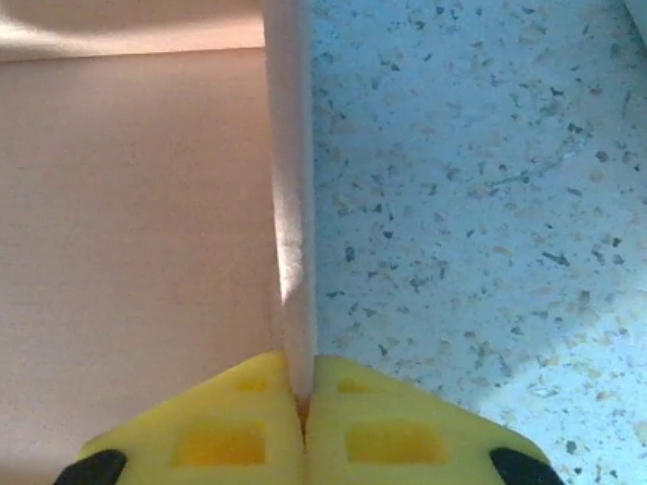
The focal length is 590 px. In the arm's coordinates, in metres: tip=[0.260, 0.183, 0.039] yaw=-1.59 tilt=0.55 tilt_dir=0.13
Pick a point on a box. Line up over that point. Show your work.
Box: pixel (61, 236)
Going straight down, the gripper lands at: (318, 349)
Error right in the picture ≈ -0.054 m
Error up in the picture ≈ 0.024 m
Picture right, in the arm's axes = (cos(yaw), sin(yaw)) = (cos(-1.59), sin(-1.59)) = (-0.019, -1.000)
Picture up, in the arm's axes = (-sin(yaw), cos(yaw)) = (1.000, -0.019)
Move = error right · picture right + error up · picture up = -0.054 · (-0.019, -1.000) + 0.024 · (1.000, -0.019) = (0.025, 0.054) m
New position = tip + move = (0.260, 0.183) + (0.025, 0.054) = (0.285, 0.237) m
Length of the move = √(0.025² + 0.054²) = 0.060 m
Lined up before the move (within 0.02 m)? 0.060 ≥ 0.02, so no
